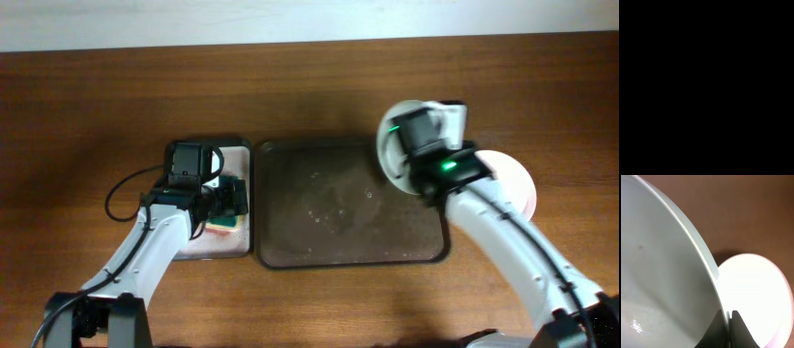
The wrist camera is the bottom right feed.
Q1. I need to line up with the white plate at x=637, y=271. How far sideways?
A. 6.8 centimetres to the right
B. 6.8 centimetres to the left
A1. B

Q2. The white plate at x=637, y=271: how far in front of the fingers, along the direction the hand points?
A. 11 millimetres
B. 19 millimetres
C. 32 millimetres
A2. C

